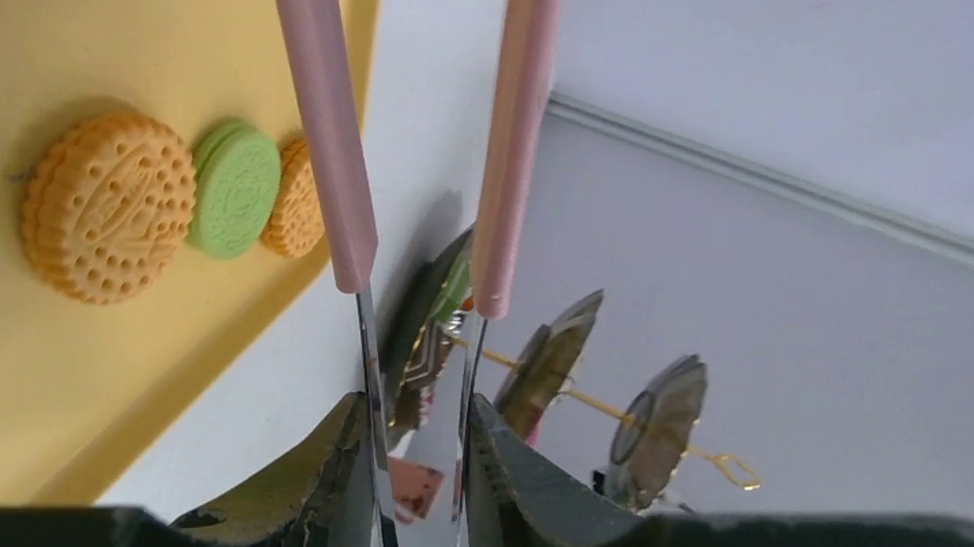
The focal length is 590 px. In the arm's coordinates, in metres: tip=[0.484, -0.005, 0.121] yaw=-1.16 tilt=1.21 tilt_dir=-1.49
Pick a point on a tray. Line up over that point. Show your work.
Tray: at (7, 378)
Spot straight below the gripper: (137, 292)
Offset right in the picture ~ -0.034 m
Offset up in the picture ~ 0.006 m (as if seen from straight overhead; perspective puts the point's pixel below the landing spot)
Picture right, in the arm's axes = (cos(yaw), sin(yaw)) = (cos(-1.16), sin(-1.16)) = (0.399, -0.917)
Picture up, in the arm's axes = (-sin(yaw), cos(yaw)) = (0.917, 0.399)
Move = offset right * picture right + offset up * picture up = -0.034 * (0.399, -0.917) + 0.006 * (0.917, 0.399) = (-0.008, 0.034) m
New position = tip + move = (0.484, -0.005) + (-0.008, 0.034) = (0.476, 0.029) m
Length of the move = sqrt((-0.008)**2 + 0.034**2) = 0.035 m
Already lined up (within 0.02 m)? 0.035 >= 0.02, so no
